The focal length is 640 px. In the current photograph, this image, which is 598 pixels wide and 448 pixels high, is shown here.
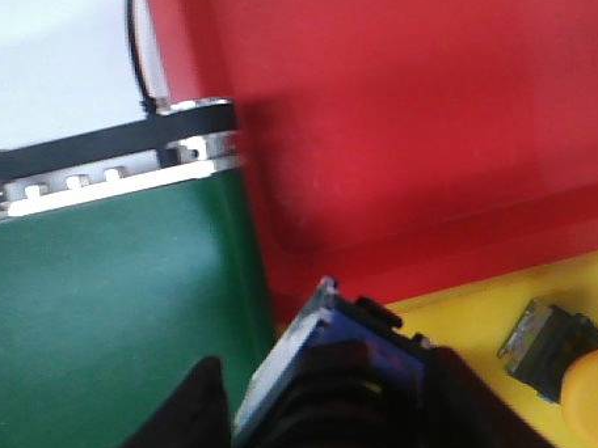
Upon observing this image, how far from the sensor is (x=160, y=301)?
229 millimetres

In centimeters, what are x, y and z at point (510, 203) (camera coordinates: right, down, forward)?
(9.6, -0.9, 28.9)

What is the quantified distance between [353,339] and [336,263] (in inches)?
6.48

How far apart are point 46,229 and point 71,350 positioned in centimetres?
4.3

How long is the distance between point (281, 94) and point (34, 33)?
0.110m

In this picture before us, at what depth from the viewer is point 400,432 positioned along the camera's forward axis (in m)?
0.101

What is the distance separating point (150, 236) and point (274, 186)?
0.079m

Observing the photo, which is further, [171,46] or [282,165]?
[282,165]

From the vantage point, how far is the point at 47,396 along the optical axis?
23.3 cm

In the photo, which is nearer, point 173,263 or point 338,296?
point 338,296

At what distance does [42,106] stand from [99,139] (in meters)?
0.077

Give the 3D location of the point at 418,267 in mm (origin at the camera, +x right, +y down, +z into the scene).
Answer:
(49, 18, 264)

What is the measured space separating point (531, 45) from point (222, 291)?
17.7cm

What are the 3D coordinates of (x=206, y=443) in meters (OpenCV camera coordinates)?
(-0.013, 0.031, 0.091)

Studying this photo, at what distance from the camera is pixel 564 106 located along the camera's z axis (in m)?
0.288

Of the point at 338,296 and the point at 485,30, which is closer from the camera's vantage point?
the point at 338,296

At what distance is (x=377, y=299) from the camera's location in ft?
0.869

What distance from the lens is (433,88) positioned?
28.8cm

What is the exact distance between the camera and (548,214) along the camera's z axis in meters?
0.275

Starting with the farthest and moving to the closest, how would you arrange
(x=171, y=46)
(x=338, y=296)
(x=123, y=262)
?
(x=171, y=46), (x=123, y=262), (x=338, y=296)

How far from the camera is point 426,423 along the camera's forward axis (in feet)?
0.349

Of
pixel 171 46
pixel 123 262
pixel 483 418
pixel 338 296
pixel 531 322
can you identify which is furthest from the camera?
pixel 531 322

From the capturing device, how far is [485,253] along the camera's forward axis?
264 mm
